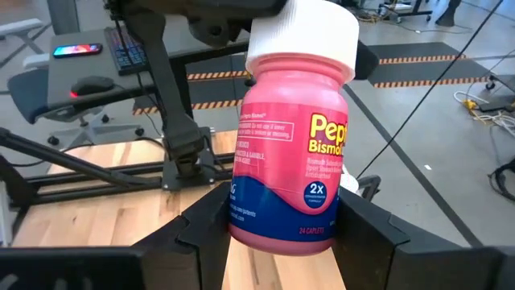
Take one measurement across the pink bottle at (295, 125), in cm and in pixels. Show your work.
Actual span ~ 3.6 cm
Edges: (241, 119), (346, 132)
Span in pixels = sqrt((346 - 241)**2 + (132 - 119)**2) = 106 px
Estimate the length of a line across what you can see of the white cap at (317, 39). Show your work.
Actual span ~ 3.6 cm
Edges: (251, 33), (356, 43)
Span in pixels = sqrt((356 - 251)**2 + (43 - 33)**2) = 105 px
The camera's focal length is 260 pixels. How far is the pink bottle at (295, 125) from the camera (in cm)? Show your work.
Depth = focal length * actual span / span in pixels = 260 * 3.6 / 106 = 8.8 cm
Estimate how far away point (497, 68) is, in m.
2.968
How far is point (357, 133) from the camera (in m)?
2.148
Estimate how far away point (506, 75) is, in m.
2.620
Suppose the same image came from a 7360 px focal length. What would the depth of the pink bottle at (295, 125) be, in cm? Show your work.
Depth = focal length * actual span / span in pixels = 7360 * 3.6 / 106 = 250.0 cm
